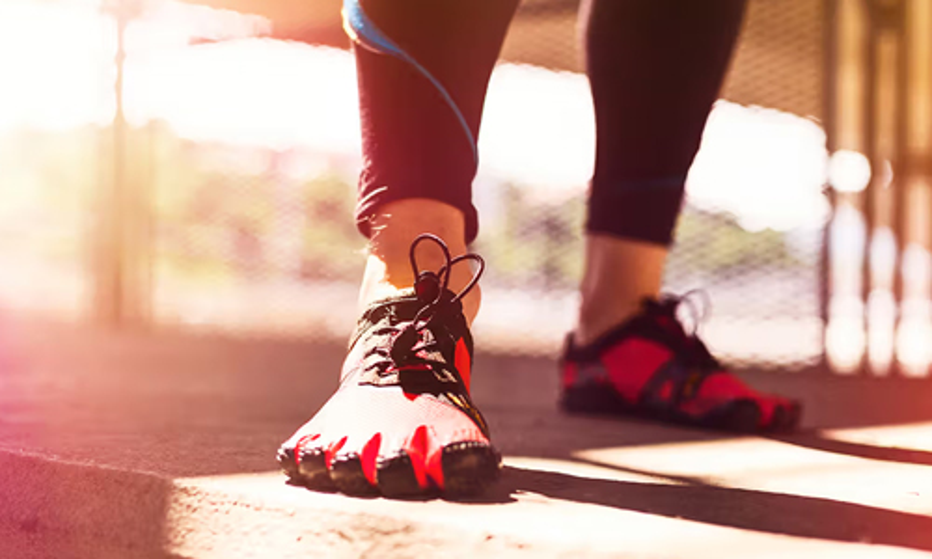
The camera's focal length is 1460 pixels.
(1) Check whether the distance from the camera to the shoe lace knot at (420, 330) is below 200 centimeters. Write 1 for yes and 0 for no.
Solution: 1
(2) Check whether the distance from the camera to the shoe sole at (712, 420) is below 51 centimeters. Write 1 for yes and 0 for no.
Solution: 0
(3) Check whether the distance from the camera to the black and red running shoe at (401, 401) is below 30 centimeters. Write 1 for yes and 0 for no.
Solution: 0
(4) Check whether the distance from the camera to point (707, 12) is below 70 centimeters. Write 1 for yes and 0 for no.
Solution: 0
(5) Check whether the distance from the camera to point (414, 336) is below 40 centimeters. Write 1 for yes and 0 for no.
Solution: 0
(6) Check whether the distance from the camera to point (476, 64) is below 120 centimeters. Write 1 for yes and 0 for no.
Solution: 1
